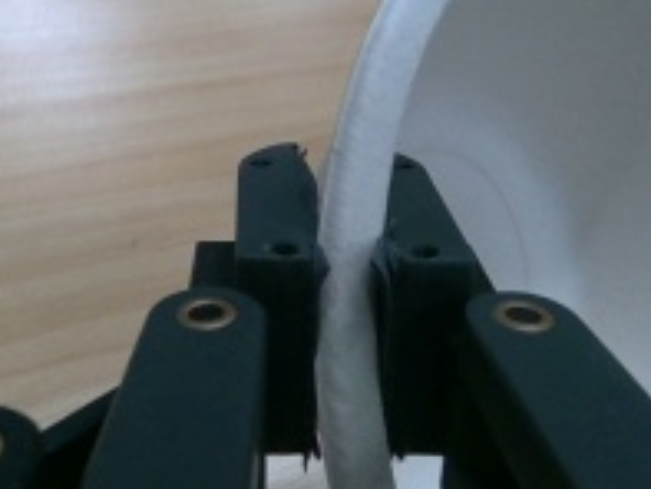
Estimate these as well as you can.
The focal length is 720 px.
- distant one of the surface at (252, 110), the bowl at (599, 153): the surface at (252, 110)
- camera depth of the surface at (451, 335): 8.6 cm
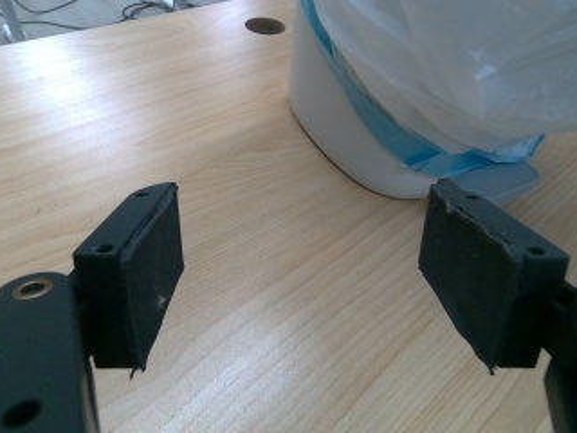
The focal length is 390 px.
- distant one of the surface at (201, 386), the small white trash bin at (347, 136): the small white trash bin at (347, 136)
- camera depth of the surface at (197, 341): 20.2 cm
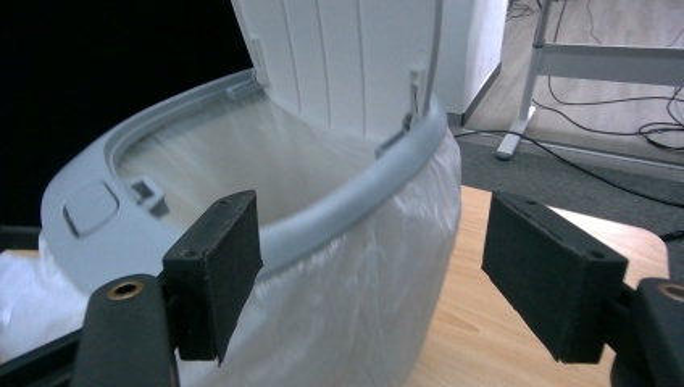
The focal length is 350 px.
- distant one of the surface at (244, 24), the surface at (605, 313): the surface at (244, 24)
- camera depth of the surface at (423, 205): 15.7 cm
